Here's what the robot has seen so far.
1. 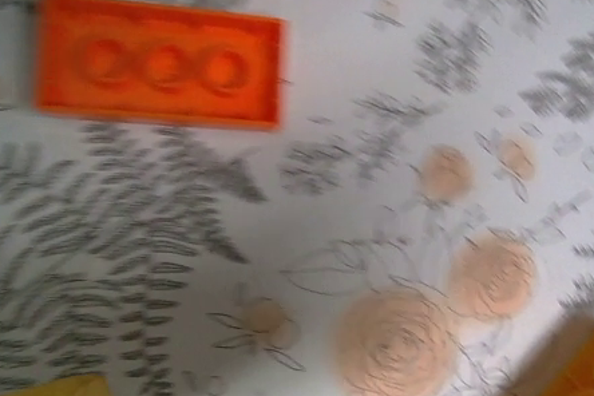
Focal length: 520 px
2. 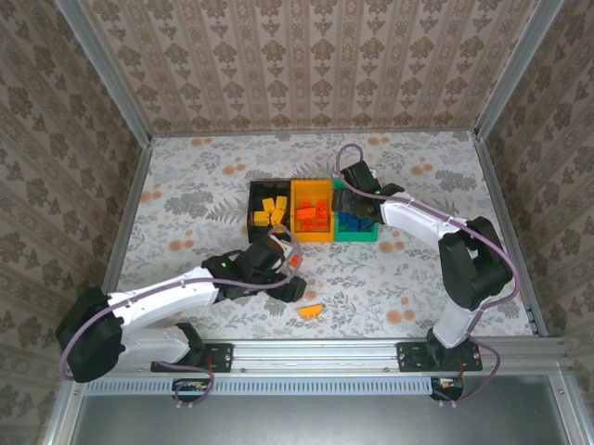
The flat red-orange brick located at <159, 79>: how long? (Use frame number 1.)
It's about 64 millimetres long.

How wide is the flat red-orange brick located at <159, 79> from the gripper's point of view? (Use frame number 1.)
Around 32 millimetres, I'd say.

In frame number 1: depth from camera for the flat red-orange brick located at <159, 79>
I'd say 143 millimetres.

